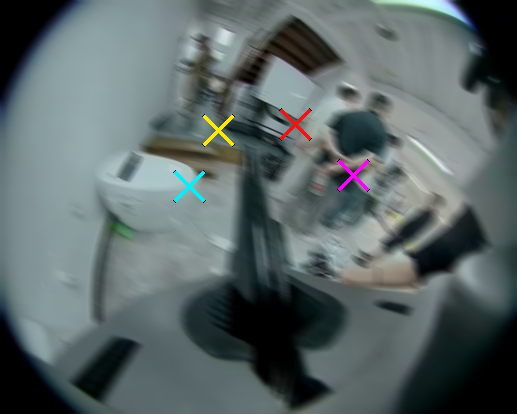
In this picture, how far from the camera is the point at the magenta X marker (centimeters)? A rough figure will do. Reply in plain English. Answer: The point at the magenta X marker has a depth from the camera of 82 cm.
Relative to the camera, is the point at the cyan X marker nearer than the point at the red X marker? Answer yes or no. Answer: yes
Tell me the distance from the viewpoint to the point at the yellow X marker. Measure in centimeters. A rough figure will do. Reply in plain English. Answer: The point at the yellow X marker has a depth from the camera of 227 cm.
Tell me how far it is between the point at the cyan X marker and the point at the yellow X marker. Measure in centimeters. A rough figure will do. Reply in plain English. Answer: The segment joining the point at the cyan X marker and the point at the yellow X marker has a length of 215 cm.
